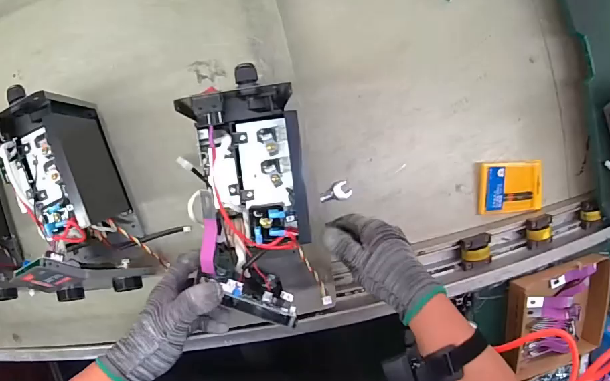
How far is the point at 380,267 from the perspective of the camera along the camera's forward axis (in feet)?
1.380

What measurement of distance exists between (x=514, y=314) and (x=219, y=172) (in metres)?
0.511

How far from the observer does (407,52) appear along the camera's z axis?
2.087 ft

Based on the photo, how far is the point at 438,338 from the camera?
0.376m

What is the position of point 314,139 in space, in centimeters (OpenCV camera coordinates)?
(1.6, -7.7, 62.4)

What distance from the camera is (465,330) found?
14.72 inches

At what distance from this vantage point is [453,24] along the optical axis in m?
0.636

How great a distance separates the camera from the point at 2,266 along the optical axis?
50.4 cm

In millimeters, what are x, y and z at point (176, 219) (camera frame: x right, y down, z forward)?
(-172, 39, 536)

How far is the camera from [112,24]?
500 mm

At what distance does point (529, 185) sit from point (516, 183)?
39 mm

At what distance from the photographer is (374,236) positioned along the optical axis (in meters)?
0.450

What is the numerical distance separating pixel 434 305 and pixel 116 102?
1.555ft

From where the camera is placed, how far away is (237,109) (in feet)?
1.334

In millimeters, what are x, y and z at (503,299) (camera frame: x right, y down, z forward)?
(343, 178, 621)
